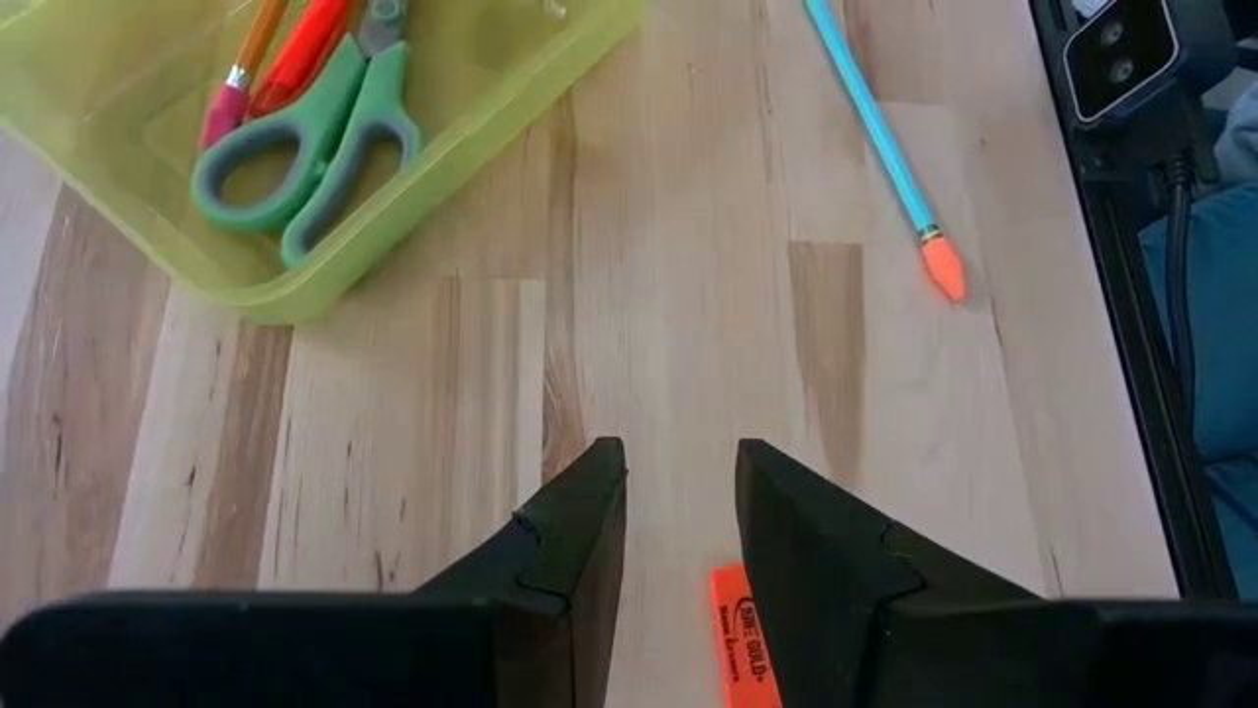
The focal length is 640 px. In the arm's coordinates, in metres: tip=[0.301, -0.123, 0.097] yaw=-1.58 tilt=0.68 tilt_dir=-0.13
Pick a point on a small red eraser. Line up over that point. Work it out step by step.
Small red eraser: at (749, 679)
Going straight down, the gripper lands at: (630, 526)
Error right in the picture ≈ 0.039 m
Error up in the picture ≈ -0.050 m
Picture right, in the arm's axes = (cos(yaw), sin(yaw)) = (cos(-1.58), sin(-1.58)) = (-0.009, -1.000)
Picture up, in the arm's axes = (-sin(yaw), cos(yaw)) = (1.000, -0.009)
Move = error right · picture right + error up · picture up = 0.039 · (-0.009, -1.000) + (-0.050) · (1.000, -0.009) = (-0.050, -0.039) m
Goal = tip + move = (0.301, -0.123) + (-0.050, -0.039) = (0.251, -0.162) m
Distance to move = √((-0.050)² + (-0.039)²) = 0.063 m
Lined up to begin with (within 0.02 m)? 0.063 ≥ 0.02, so no
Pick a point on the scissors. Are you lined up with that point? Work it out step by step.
Scissors: at (350, 101)
Going straight down, the gripper lands at: (630, 526)
Error right in the picture ≈ -0.113 m
Error up in the picture ≈ 0.162 m
Picture right, in the arm's axes = (cos(yaw), sin(yaw)) = (cos(-1.58), sin(-1.58)) = (-0.009, -1.000)
Picture up, in the arm's axes = (-sin(yaw), cos(yaw)) = (1.000, -0.009)
Move = error right · picture right + error up · picture up = -0.113 · (-0.009, -1.000) + 0.162 · (1.000, -0.009) = (0.163, 0.112) m
Goal = tip + move = (0.301, -0.123) + (0.163, 0.112) = (0.464, -0.011) m
Distance to move = √(0.163² + 0.112²) = 0.198 m
Lined up (within 0.02 m)? 0.198 ≥ 0.02, so no
